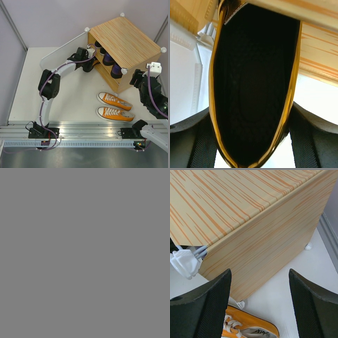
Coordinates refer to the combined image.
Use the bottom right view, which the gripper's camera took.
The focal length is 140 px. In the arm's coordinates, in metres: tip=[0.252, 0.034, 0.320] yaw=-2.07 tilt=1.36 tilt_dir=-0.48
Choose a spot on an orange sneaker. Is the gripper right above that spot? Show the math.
Orange sneaker: pixel (250, 329)
Going straight down, the gripper lands at: (266, 308)
Gap right in the picture ~ -0.041 m
Gap up in the picture ~ -0.056 m
Picture right, in the arm's axes = (cos(yaw), sin(yaw)) = (cos(-2.07), sin(-2.07)) = (-0.479, -0.878)
Picture up, in the arm's axes = (-sin(yaw), cos(yaw)) = (0.878, -0.479)
Move = gap right * picture right + gap up * picture up = -0.041 * (-0.479, -0.878) + (-0.056) * (0.878, -0.479) = (-0.030, 0.063) m
Goal = tip + move = (0.252, 0.034) + (-0.030, 0.063) = (0.222, 0.097) m
Distance to move = sqrt((-0.030)**2 + 0.063**2) = 0.070 m
Lined up (within 0.02 m)? 0.070 >= 0.02, so no
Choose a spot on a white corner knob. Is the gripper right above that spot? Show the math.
White corner knob: pixel (184, 263)
Going straight down, the gripper lands at: (266, 308)
Gap right in the picture ~ -0.074 m
Gap up in the picture ~ 0.004 m
Picture right, in the arm's axes = (cos(yaw), sin(yaw)) = (cos(-2.07), sin(-2.07)) = (-0.479, -0.878)
Picture up, in the arm's axes = (-sin(yaw), cos(yaw)) = (0.878, -0.479)
Move = gap right * picture right + gap up * picture up = -0.074 * (-0.479, -0.878) + 0.004 * (0.878, -0.479) = (0.039, 0.063) m
Goal = tip + move = (0.252, 0.034) + (0.039, 0.063) = (0.291, 0.097) m
Distance to move = sqrt(0.039**2 + 0.063**2) = 0.074 m
Lined up (within 0.02 m)? 0.074 >= 0.02, so no
